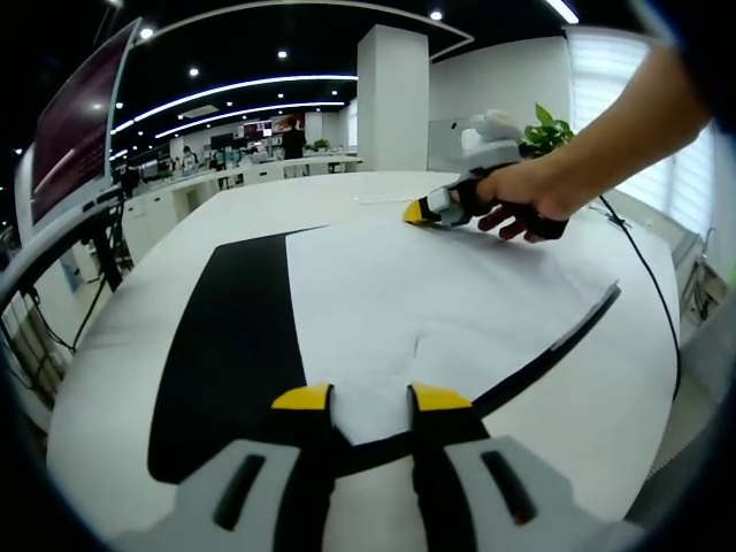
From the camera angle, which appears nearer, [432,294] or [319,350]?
[319,350]

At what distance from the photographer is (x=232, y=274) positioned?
23.3 centimetres

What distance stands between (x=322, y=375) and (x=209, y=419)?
0.245ft

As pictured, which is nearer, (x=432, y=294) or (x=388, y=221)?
(x=432, y=294)

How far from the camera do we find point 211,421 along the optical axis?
0.308 ft

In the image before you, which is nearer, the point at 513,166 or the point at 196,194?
the point at 513,166

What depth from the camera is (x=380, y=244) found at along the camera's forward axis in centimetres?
28.3

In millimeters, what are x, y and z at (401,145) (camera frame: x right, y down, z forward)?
(375, -1565, 2607)

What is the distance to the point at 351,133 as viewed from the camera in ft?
19.168

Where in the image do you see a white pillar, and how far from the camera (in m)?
(391, 98), 2.254 m

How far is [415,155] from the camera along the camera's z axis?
2.755 m

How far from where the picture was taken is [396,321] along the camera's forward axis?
0.167 metres

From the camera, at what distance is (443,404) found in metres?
0.089

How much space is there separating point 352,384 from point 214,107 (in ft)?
22.651

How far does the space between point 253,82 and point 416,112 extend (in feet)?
11.245

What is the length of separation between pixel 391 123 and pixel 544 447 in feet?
9.831

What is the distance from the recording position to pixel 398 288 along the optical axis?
0.667 feet

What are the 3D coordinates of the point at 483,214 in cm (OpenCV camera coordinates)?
(13.8, -7.4, 26.7)
